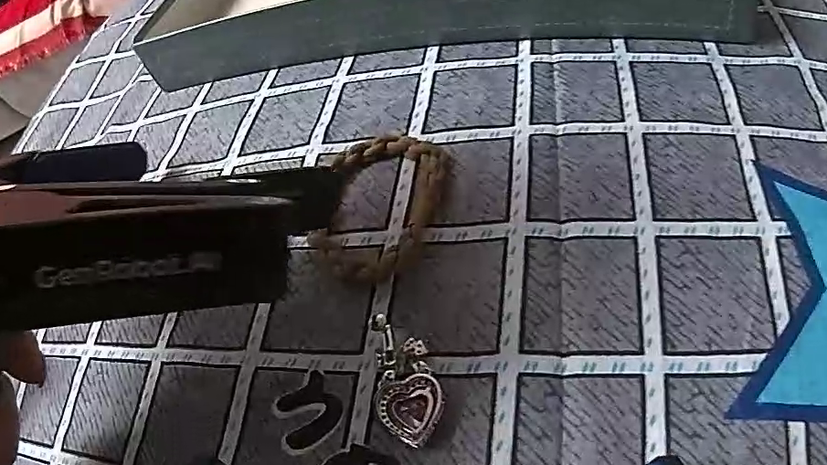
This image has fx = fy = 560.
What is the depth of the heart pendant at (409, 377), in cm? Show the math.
Real span ~ 3.0 cm
Opposite edges: (408, 339), (411, 447)
Apparent span = sqrt((411 - 408)**2 + (447 - 339)**2) = 108 px
Distance from the camera = focal length * real span / apparent span = 560 * 3.0 / 108 = 15.6 cm
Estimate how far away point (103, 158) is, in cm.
18.5
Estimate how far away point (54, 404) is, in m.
0.18
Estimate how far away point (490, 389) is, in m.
0.14
